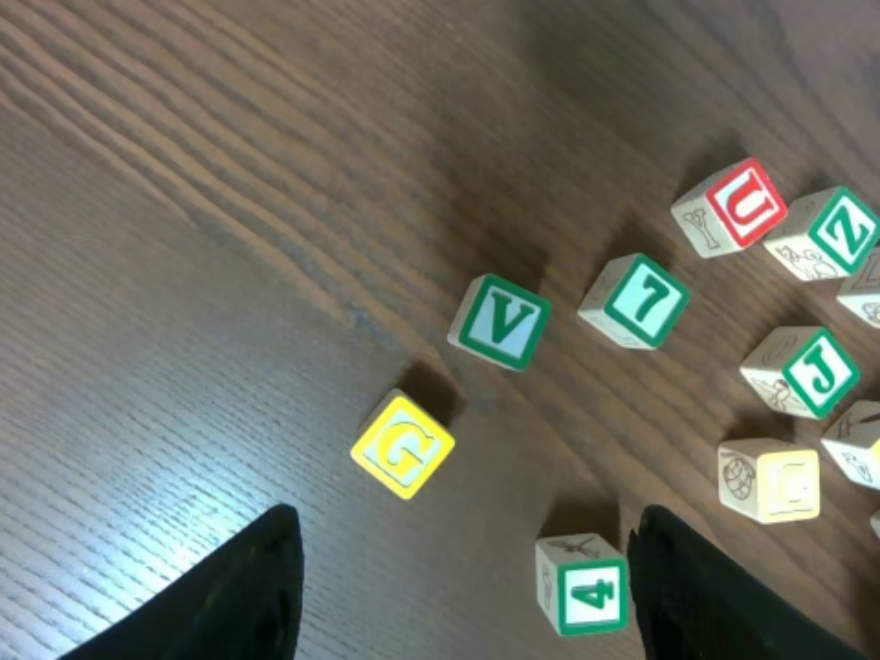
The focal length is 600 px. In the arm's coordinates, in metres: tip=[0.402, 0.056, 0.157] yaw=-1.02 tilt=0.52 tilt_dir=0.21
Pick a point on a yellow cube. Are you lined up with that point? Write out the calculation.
Yellow cube: at (404, 448)
Going straight down, the gripper lands at: (392, 428)
Gap right in the picture ~ 0.005 m
Gap up in the picture ~ -0.008 m
Picture right, in the arm's axes = (cos(yaw), sin(yaw)) = (cos(-1.02), sin(-1.02)) = (0.523, -0.852)
Picture up, in the arm's axes = (-sin(yaw), cos(yaw)) = (0.852, 0.523)
Move = gap right * picture right + gap up * picture up = 0.005 * (0.523, -0.852) + (-0.008) * (0.852, 0.523) = (-0.004, -0.008) m
New position = tip + move = (0.402, 0.056) + (-0.004, -0.008) = (0.398, 0.048) m
Length of the move = sqrt((-0.004)**2 + (-0.008)**2) = 0.009 m
Lined up (within 0.02 m)? 0.009 < 0.02, so yes
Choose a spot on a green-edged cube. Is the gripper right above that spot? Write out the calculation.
Green-edged cube: at (635, 301)
Going straight down, the gripper lands at: (392, 428)
Gap right in the picture ~ 0.098 m
Gap up in the picture ~ 0.050 m
Picture right, in the arm's axes = (cos(yaw), sin(yaw)) = (cos(-1.02), sin(-1.02)) = (0.523, -0.852)
Picture up, in the arm's axes = (-sin(yaw), cos(yaw)) = (0.852, 0.523)
Move = gap right * picture right + gap up * picture up = 0.098 * (0.523, -0.852) + 0.050 * (0.852, 0.523) = (0.094, -0.057) m
New position = tip + move = (0.402, 0.056) + (0.094, -0.057) = (0.496, -0.001) m
Length of the move = sqrt(0.094**2 + (-0.057)**2) = 0.110 m
Lined up (within 0.02 m)? 0.110 >= 0.02, so no
